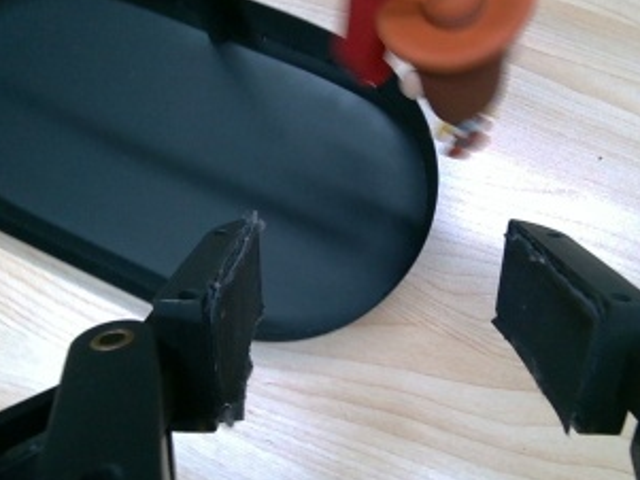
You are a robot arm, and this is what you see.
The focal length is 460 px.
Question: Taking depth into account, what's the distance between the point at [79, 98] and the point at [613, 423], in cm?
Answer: ~28.5 centimeters

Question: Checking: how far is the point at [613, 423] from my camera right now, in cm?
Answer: ~7.3 centimeters

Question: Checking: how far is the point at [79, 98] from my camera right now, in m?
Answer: ~0.264 meters

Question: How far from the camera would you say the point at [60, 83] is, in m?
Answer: ~0.266 meters

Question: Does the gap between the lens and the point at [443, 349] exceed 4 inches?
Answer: yes

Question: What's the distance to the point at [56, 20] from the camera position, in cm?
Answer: ~27.3 centimeters

